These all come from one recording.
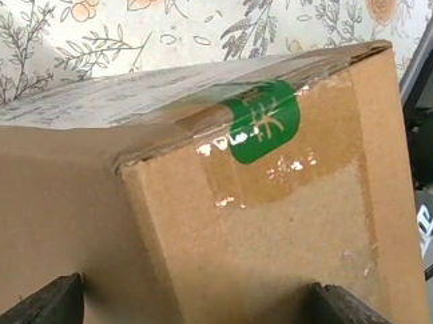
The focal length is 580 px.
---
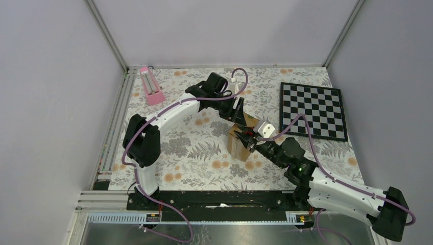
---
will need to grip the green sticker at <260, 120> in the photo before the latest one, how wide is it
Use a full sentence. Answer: The green sticker at <260, 120> in the photo before the latest one is approximately 1.4 centimetres in width.
